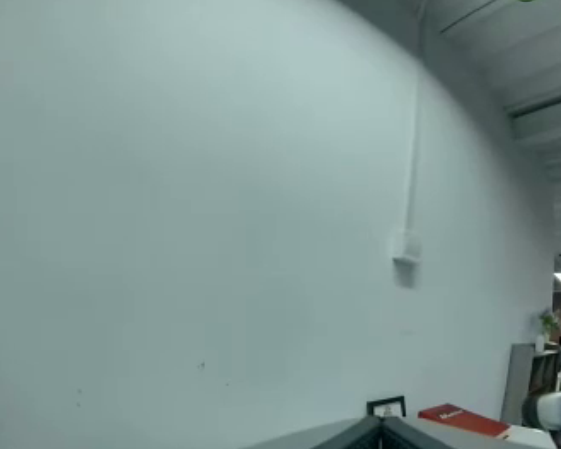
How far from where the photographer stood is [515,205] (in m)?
1.147

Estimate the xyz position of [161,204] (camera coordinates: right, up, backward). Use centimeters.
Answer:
(-23.8, 4.6, -54.2)

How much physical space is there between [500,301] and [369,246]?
2.966 feet

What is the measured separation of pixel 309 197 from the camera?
66.0 centimetres

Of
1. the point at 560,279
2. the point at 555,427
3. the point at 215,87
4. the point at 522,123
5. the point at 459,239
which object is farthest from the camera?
the point at 560,279

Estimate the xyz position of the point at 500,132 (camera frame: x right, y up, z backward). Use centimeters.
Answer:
(124.2, 65.4, -120.5)

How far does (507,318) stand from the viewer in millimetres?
934

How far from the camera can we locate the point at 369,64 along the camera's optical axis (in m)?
0.838

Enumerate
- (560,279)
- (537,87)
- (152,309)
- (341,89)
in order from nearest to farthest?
(152,309) → (341,89) → (537,87) → (560,279)

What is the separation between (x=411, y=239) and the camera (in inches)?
27.32

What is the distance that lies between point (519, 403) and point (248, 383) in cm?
144.8

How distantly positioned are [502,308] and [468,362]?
418mm

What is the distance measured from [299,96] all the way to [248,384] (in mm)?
724

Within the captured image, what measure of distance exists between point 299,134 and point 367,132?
0.233 metres

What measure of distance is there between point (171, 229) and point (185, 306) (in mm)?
152

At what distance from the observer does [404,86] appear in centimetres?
89.0

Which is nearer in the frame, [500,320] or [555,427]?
[555,427]

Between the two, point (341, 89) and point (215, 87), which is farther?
point (341, 89)

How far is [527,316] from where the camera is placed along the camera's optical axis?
40.98 inches

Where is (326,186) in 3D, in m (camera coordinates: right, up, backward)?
(0.115, 0.100, -0.682)

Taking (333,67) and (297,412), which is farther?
(333,67)

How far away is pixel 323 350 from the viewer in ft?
1.908

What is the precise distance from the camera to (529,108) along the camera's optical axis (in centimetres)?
118.8
